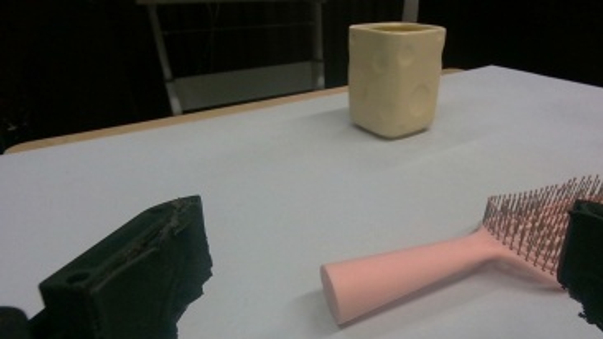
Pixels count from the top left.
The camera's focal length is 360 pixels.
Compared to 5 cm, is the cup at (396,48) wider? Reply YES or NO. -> YES
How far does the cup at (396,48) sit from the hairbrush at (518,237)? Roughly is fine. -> 22 cm
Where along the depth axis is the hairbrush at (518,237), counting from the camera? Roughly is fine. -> 22 cm
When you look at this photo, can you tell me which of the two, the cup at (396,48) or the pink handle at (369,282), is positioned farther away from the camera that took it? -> the cup
